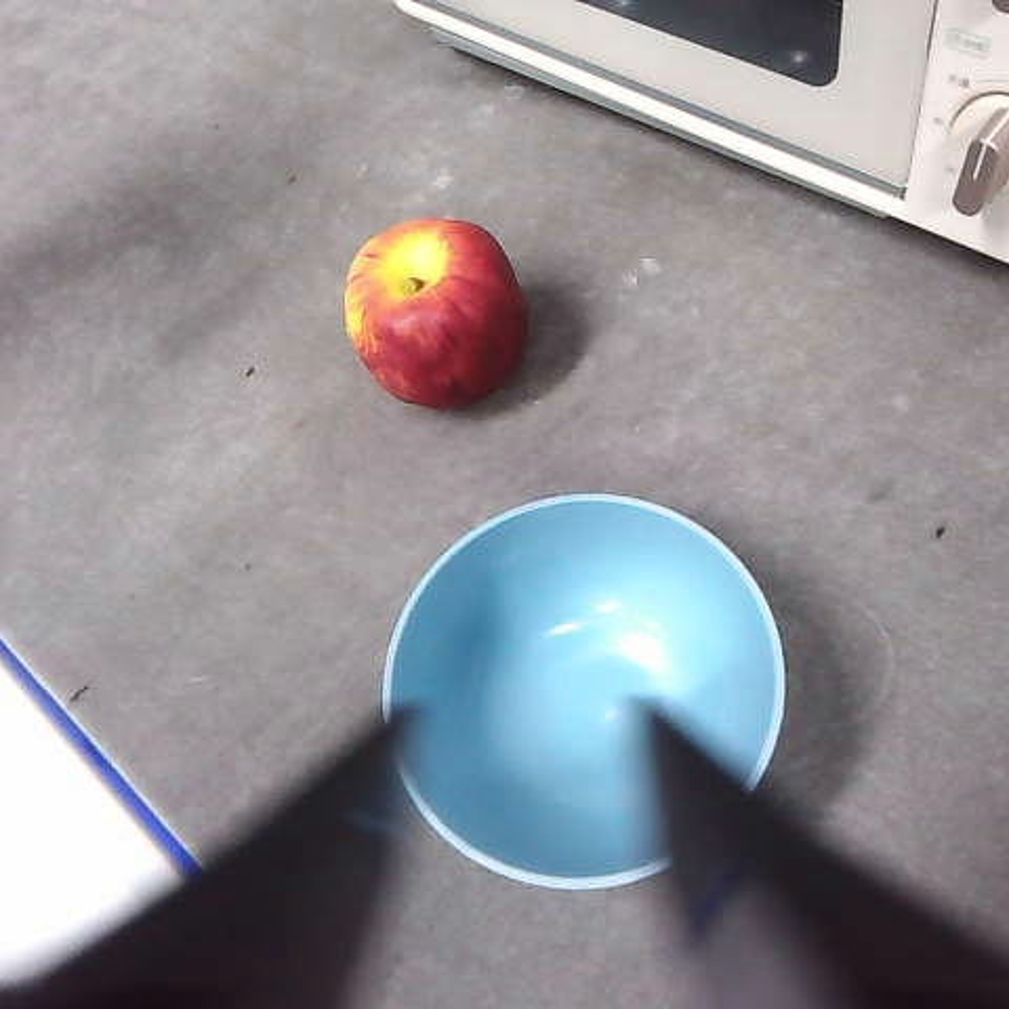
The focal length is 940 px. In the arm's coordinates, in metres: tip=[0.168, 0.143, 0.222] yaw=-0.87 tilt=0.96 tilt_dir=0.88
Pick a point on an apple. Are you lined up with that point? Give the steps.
Apple: pixel (436, 310)
Spot straight below the gripper: (681, 951)
Error right in the picture ≈ -0.067 m
Error up in the picture ≈ 0.210 m
Picture right, in the arm's axes = (cos(yaw), sin(yaw)) = (cos(-0.87), sin(-0.87)) = (0.645, -0.764)
Picture up, in the arm's axes = (-sin(yaw), cos(yaw)) = (0.764, 0.645)
Move = error right · picture right + error up · picture up = -0.067 · (0.645, -0.764) + 0.210 · (0.764, 0.645) = (0.117, 0.187) m
Target = tip + move = (0.168, 0.143) + (0.117, 0.187) = (0.285, 0.330) m
Length of the move = √(0.117² + 0.187²) = 0.221 m
Lined up (within 0.02 m)? 0.221 ≥ 0.02, so no
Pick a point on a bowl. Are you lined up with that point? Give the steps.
Bowl: pixel (585, 608)
Spot straight below the gripper: (681, 951)
Error right in the picture ≈ -0.024 m
Error up in the picture ≈ 0.109 m
Picture right, in the arm's axes = (cos(yaw), sin(yaw)) = (cos(-0.87), sin(-0.87)) = (0.645, -0.764)
Picture up, in the arm's axes = (-sin(yaw), cos(yaw)) = (0.764, 0.645)
Move = error right · picture right + error up · picture up = -0.024 · (0.645, -0.764) + 0.109 · (0.764, 0.645) = (0.068, 0.089) m
Target = tip + move = (0.168, 0.143) + (0.068, 0.089) = (0.236, 0.232) m
Length of the move = √(0.068² + 0.089²) = 0.112 m
Lined up (within 0.02 m)? 0.112 ≥ 0.02, so no
